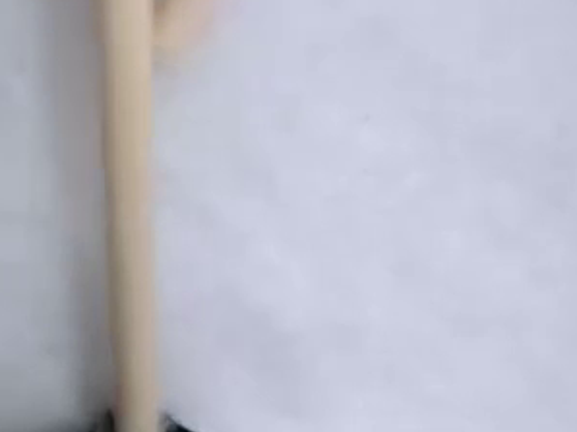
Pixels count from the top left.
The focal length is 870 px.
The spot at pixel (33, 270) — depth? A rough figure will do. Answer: About 11 centimetres from the camera.
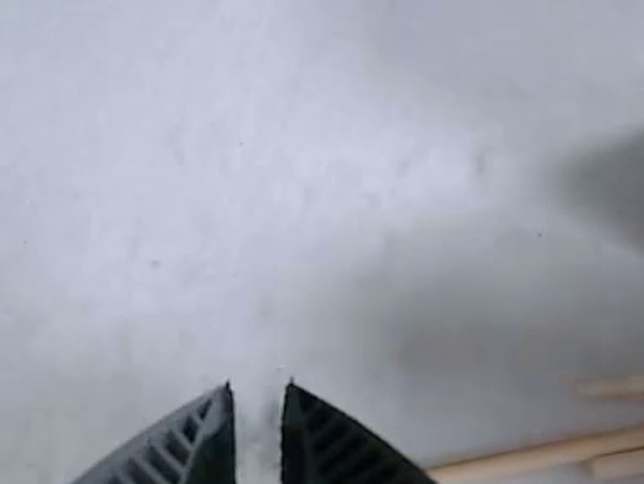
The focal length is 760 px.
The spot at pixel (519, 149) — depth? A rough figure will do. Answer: About 23 centimetres from the camera.
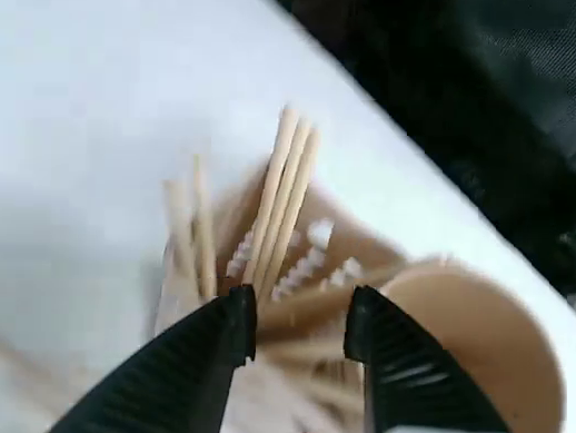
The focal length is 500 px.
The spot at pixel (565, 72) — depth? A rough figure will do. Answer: About 56 centimetres from the camera.
